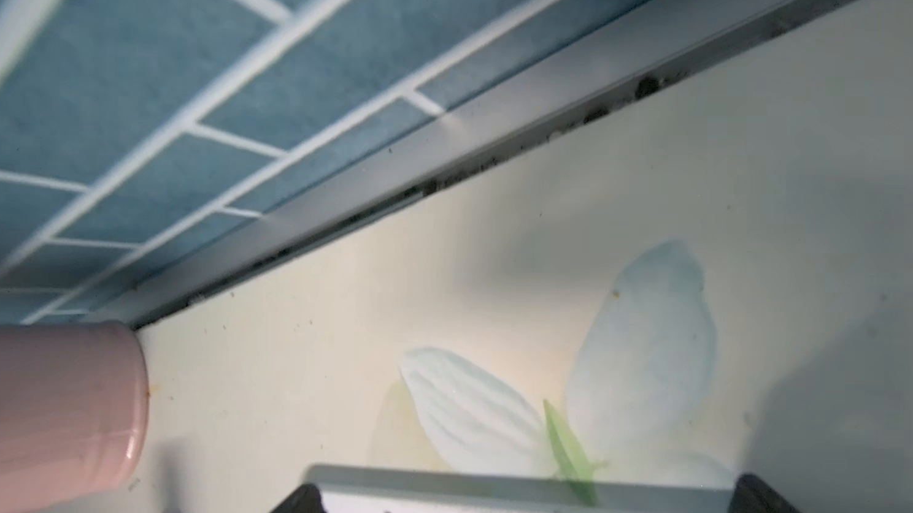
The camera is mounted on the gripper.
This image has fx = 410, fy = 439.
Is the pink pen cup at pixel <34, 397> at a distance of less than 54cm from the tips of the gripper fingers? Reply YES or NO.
YES
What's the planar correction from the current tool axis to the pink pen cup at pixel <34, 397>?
22.8cm left, 5.2cm down
